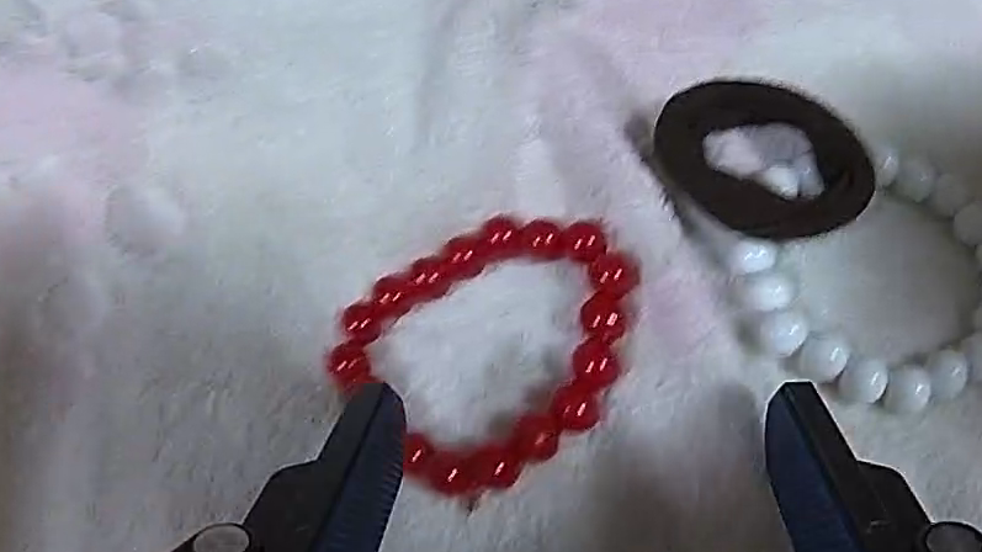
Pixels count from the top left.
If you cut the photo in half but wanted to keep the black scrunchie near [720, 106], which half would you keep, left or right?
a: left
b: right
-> b: right
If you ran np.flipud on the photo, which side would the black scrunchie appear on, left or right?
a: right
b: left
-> a: right
